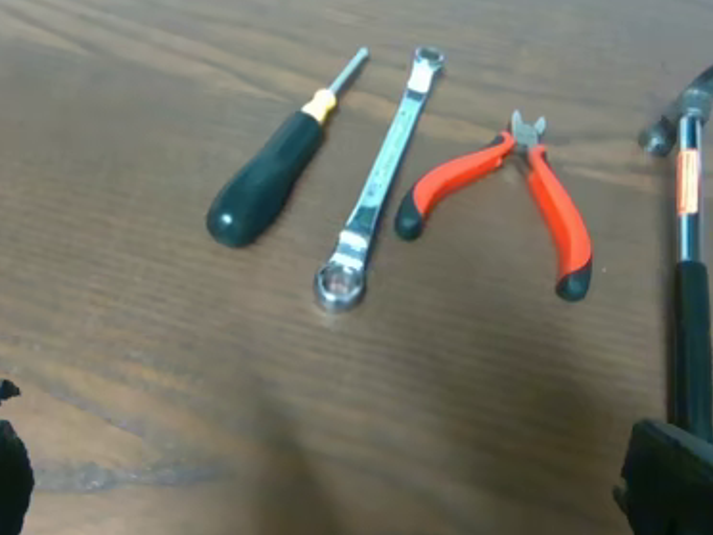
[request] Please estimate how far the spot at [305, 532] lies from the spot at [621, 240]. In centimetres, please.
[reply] It's about 19 centimetres.
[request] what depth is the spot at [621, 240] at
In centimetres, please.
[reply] About 28 centimetres.
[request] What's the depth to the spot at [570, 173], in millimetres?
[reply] Roughly 305 millimetres.
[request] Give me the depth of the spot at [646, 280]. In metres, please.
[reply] I'd estimate 0.27 metres.
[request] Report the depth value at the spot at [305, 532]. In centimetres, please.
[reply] It's 20 centimetres away.
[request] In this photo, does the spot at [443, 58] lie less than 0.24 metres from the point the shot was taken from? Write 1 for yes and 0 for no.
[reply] 0
